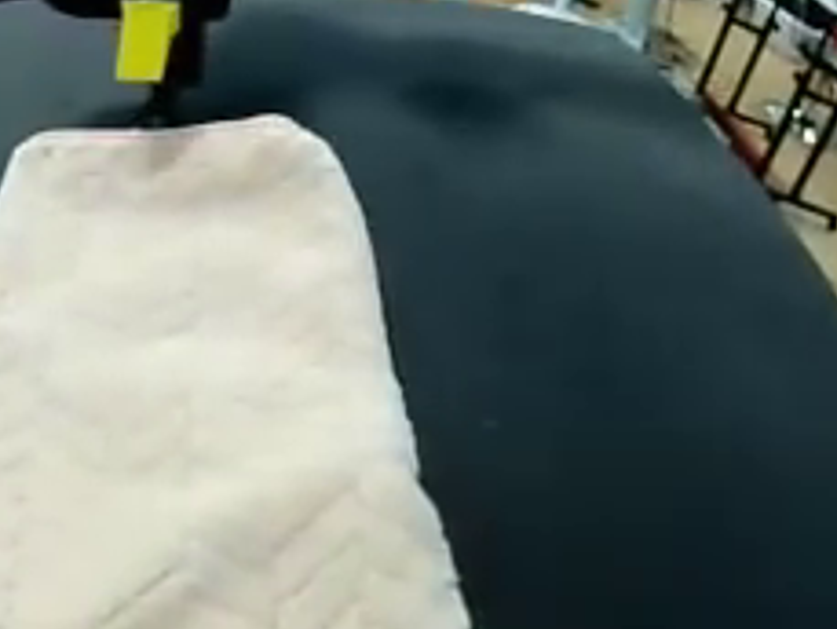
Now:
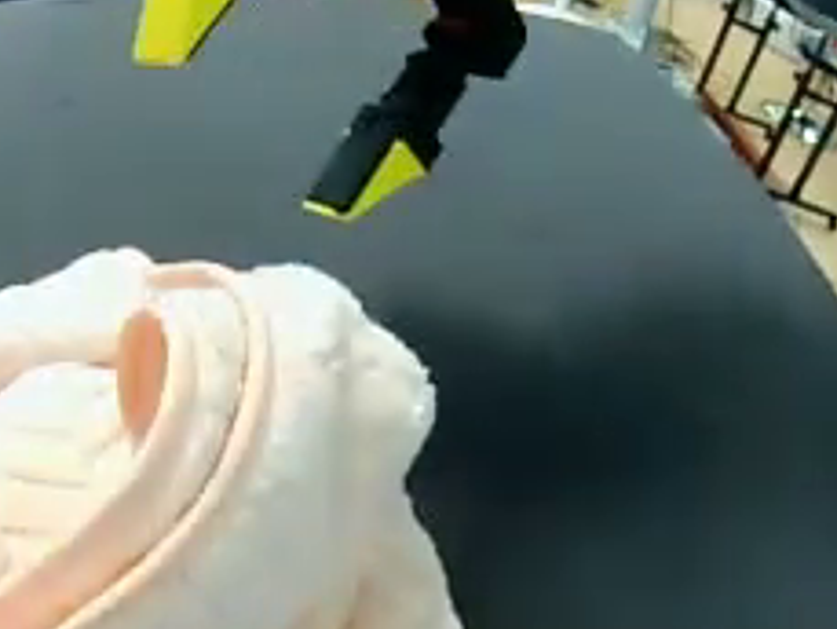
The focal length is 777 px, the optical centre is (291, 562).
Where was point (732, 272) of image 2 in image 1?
[730, 273]
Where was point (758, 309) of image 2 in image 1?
[756, 309]
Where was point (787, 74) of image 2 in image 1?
[787, 74]
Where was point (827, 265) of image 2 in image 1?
[827, 265]
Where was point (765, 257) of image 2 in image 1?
[762, 259]
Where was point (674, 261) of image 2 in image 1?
[672, 262]
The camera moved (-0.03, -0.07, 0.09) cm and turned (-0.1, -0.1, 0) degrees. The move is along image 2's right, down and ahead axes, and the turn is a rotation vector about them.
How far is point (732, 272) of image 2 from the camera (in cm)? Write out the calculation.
In image 1: (730, 273)
Lens distortion: too large to triangulate
Depth ≈ 37.8 cm
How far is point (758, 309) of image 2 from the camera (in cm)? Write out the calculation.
In image 1: (756, 309)
Lens distortion: too large to triangulate
Depth ≈ 36.3 cm
